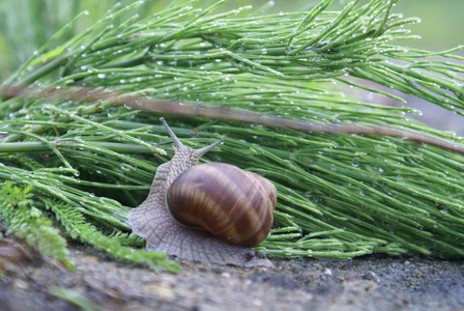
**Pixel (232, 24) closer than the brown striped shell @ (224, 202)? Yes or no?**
No

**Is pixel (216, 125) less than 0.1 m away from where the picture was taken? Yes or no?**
No

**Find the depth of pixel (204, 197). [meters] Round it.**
0.26 m

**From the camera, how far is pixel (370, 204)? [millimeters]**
303 mm

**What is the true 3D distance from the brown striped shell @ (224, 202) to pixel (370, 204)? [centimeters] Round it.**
7 cm

